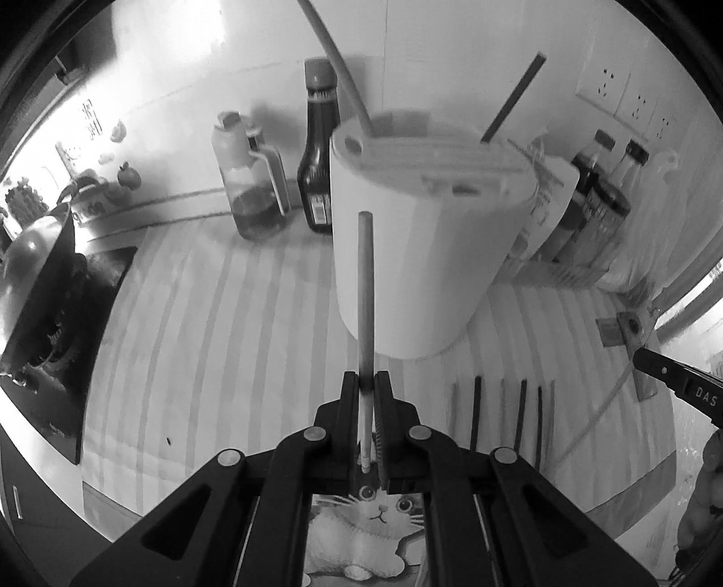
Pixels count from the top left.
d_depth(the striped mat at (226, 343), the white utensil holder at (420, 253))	13.3 cm
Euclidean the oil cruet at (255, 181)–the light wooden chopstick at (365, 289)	24.8 cm
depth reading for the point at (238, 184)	27.8 cm
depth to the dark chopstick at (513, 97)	12.0 cm
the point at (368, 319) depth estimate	12.0 cm
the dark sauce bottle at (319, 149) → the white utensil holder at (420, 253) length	19.1 cm
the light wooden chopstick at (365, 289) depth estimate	11.7 cm
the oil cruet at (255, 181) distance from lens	28.1 cm
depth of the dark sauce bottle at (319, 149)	25.5 cm
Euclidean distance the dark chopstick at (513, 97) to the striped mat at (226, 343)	34.3 cm
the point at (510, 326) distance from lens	29.4 cm
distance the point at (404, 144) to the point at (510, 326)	24.4 cm
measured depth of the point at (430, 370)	27.0 cm
